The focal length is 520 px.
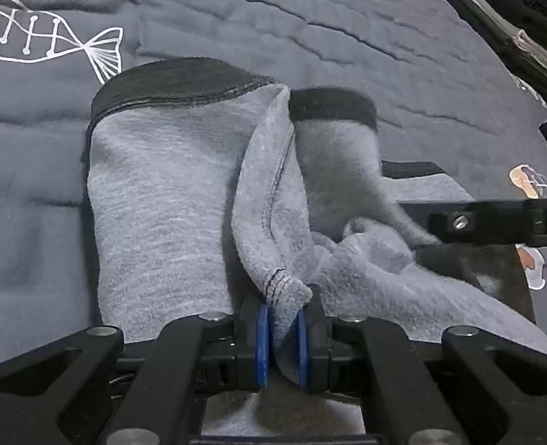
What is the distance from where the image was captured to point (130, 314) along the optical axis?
150mm

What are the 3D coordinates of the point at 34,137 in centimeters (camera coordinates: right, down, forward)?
(-10.2, -3.4, 20.1)

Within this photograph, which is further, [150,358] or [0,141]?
[0,141]

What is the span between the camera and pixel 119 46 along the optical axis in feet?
0.870

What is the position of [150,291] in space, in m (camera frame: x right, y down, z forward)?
(-0.037, 0.021, 0.152)

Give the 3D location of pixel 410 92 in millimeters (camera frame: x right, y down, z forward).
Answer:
(136, -126, 486)

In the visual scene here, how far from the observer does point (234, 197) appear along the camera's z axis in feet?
0.568

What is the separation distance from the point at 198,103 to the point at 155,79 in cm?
2.2

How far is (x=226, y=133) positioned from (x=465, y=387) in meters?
0.130

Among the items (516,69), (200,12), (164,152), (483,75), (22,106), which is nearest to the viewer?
(164,152)

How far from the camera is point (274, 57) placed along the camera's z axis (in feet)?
1.174

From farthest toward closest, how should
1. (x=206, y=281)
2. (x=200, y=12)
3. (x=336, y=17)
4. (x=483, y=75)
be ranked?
(x=483, y=75) > (x=336, y=17) > (x=200, y=12) > (x=206, y=281)

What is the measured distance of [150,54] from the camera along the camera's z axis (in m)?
0.278

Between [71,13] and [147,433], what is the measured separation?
0.256 m

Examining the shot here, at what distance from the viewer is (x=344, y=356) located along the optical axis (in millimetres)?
102

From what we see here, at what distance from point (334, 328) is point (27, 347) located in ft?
0.352

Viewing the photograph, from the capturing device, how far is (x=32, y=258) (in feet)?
0.574

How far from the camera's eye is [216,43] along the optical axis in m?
0.324

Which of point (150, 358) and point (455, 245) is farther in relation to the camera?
point (455, 245)

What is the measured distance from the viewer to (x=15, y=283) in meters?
0.165

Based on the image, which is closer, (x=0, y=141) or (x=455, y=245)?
(x=0, y=141)

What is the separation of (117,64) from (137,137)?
0.098 meters

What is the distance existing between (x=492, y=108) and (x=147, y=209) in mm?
563
